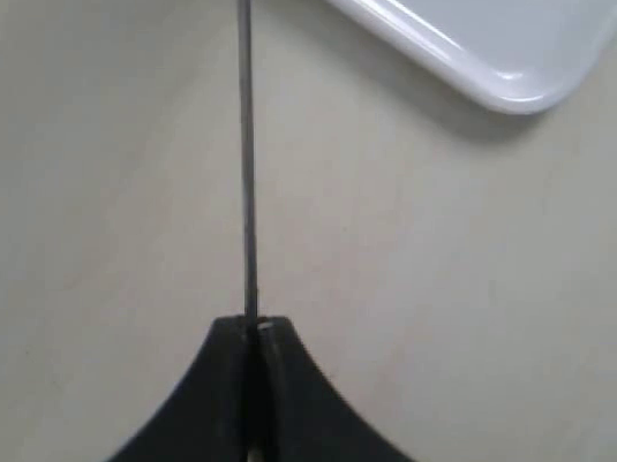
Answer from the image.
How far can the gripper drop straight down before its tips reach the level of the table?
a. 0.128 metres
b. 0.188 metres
a
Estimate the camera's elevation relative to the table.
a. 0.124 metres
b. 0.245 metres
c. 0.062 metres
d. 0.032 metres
b
